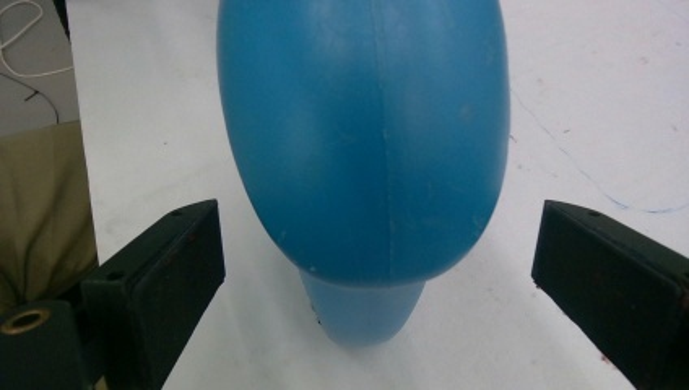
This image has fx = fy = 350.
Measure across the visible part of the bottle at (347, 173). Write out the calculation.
Real span ≈ 4.3 cm
Opposite edges: (239, 173), (502, 173)
Span in the image = 502 - 239 = 263 px
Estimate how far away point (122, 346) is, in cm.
6.0
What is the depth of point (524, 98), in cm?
26.0
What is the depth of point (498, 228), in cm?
21.3
